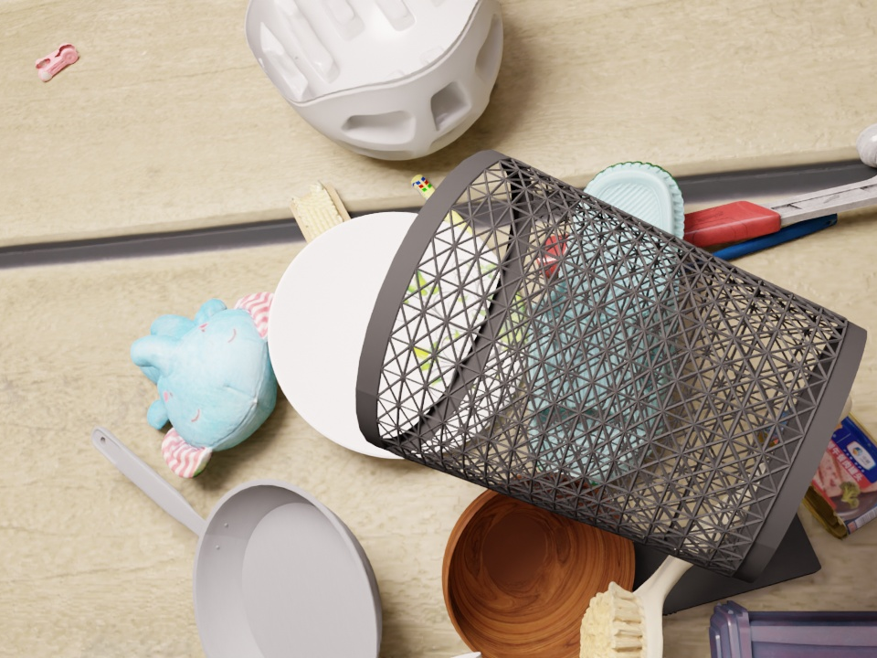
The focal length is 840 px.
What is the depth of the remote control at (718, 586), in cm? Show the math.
Edge pixels: (633, 584), (815, 553)
Real span parallel to the image plane ≈ 13.9 cm
Apparent span = √((815 - 633)² + (584 - 553)²) = 185 px
Depth = focal length × real span / apparent span = 840 × 13.9 / 185 = 63.1 cm
